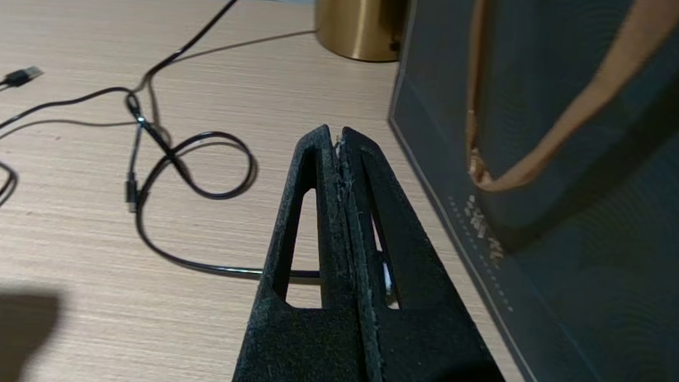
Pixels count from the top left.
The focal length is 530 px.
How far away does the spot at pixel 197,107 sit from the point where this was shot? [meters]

0.467 meters

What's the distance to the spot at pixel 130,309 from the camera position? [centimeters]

32.0 centimeters

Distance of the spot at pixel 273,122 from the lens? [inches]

18.1 inches

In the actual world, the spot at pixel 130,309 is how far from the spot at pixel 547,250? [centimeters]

24.0 centimeters

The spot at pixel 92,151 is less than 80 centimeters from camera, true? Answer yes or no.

yes

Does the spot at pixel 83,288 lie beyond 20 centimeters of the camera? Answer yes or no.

yes

